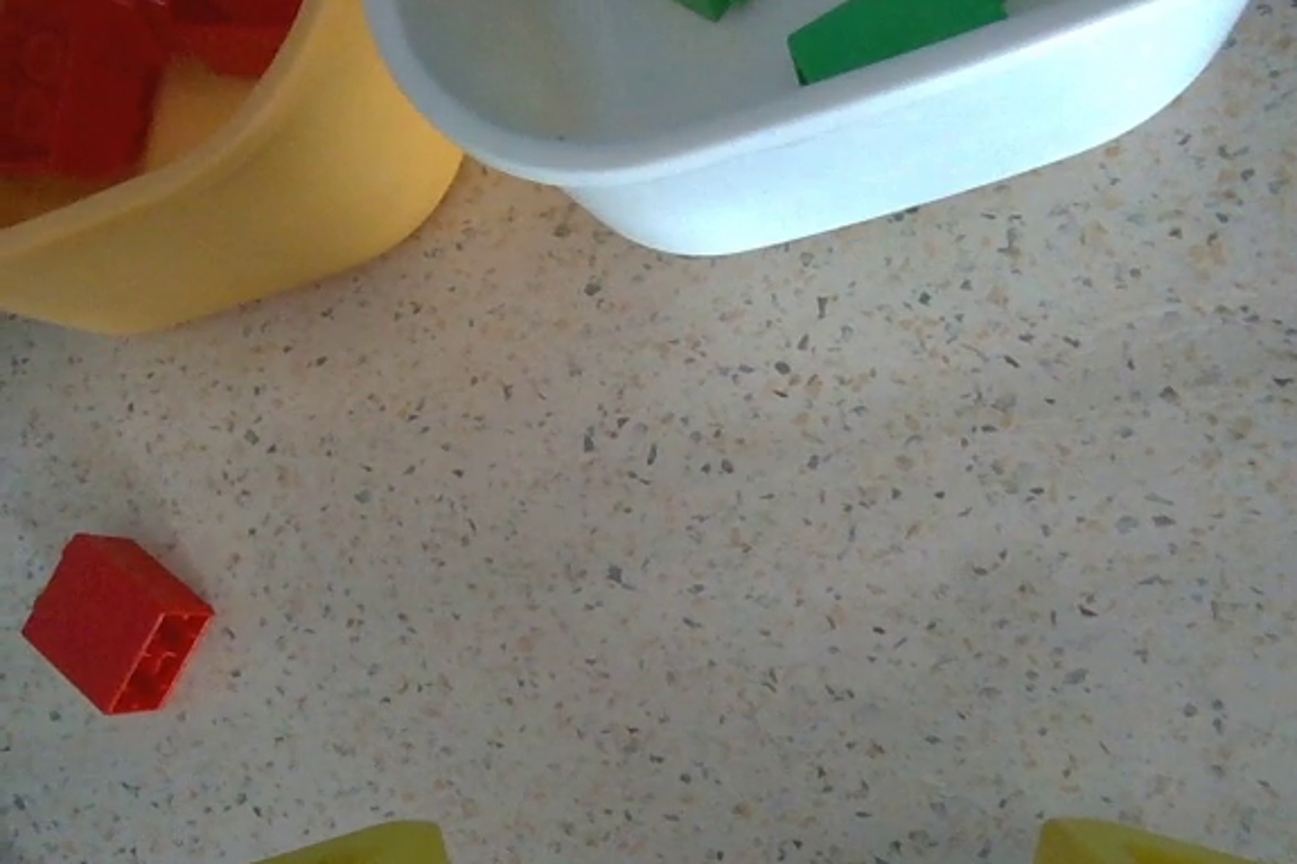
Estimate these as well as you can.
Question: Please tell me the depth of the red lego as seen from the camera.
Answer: approx. 22.0 cm

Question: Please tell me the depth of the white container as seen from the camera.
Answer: approx. 14.1 cm

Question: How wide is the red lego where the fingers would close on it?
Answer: approx. 4.1 cm

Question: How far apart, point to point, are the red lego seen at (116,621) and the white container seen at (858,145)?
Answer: approx. 21.0 cm

